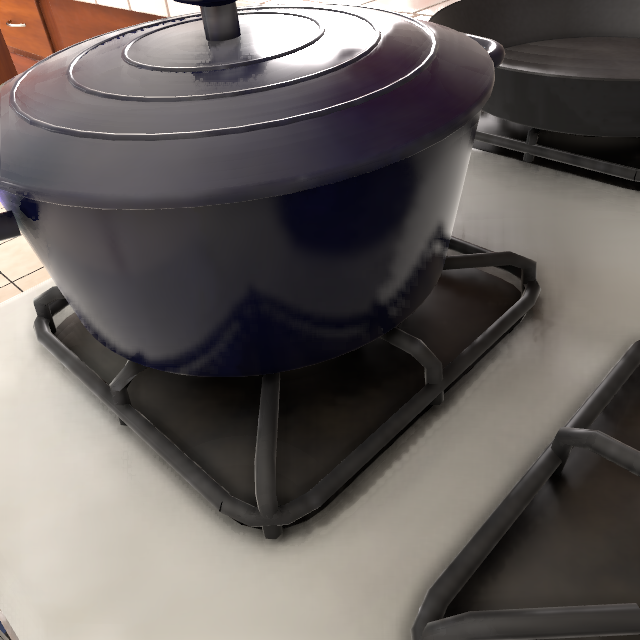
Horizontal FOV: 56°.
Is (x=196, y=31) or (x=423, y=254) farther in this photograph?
(x=196, y=31)

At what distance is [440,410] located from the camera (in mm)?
289

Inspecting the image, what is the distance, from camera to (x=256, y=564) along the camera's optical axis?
236mm

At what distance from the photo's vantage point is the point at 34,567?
0.796 feet

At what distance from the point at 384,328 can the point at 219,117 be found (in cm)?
11.8

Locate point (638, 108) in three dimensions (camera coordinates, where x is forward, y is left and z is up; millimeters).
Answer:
(394, -208, 138)

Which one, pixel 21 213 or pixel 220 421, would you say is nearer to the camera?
pixel 21 213

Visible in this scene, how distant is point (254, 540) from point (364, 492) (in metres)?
0.050

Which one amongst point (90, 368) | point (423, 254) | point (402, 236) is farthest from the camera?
point (90, 368)

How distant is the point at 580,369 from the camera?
0.302 meters

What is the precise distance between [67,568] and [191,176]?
16.4cm

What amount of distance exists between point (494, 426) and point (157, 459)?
0.157 metres

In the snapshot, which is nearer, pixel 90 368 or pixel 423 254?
pixel 423 254

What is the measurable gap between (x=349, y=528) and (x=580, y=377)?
0.140m

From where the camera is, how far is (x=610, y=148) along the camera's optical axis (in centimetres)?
48.8

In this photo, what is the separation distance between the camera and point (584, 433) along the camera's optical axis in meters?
0.232

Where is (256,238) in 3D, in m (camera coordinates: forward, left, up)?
(0.209, 0.022, 0.028)

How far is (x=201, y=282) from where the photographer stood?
0.223 meters

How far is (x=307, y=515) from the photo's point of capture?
0.819ft

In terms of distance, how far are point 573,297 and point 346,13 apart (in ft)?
0.650

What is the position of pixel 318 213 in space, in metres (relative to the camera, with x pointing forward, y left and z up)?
(0.209, 0.001, 0.037)

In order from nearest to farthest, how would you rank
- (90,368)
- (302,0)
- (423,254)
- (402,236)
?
(402,236)
(423,254)
(90,368)
(302,0)

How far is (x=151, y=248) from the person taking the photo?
0.697ft
